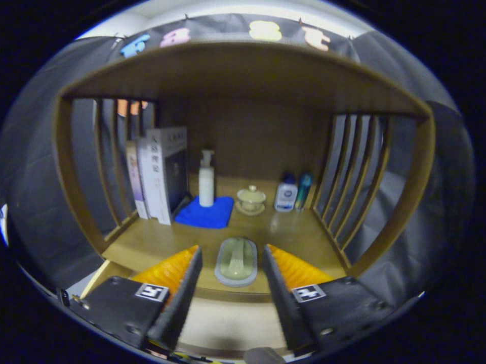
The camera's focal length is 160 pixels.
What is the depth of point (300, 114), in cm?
39.3
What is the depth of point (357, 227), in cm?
25.0
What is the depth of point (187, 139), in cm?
45.0
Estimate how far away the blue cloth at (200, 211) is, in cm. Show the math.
Real size ≈ 14.2 cm
Edge pixels: (179, 211), (231, 212)
Size in the image = sqrt((231 - 179)^2 + (212 - 211)^2) = 52 px
Depth = focal length * real size / size in the image = 160 * 14.2 / 52 = 43.7 cm
